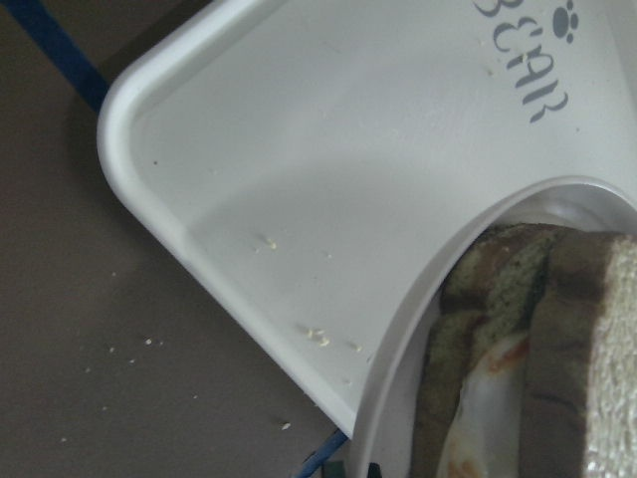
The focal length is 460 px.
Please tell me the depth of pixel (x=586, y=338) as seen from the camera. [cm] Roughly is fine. ~13 centimetres
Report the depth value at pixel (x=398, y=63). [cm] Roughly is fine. ~21 centimetres
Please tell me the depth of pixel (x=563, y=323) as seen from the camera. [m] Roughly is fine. ~0.13 metres
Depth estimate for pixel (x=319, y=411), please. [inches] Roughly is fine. ~9 inches
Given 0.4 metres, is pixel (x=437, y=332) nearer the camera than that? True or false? True
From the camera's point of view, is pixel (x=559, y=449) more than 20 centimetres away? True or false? False
